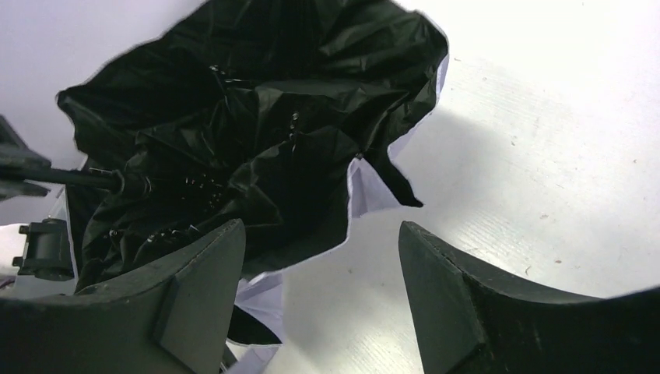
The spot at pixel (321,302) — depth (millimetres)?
~426mm
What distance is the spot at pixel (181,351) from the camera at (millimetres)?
~84mm
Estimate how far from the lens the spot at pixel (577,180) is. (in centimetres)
~34.4cm
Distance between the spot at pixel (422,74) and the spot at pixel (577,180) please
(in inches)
~8.5in
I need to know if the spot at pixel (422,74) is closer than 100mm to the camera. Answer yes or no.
no
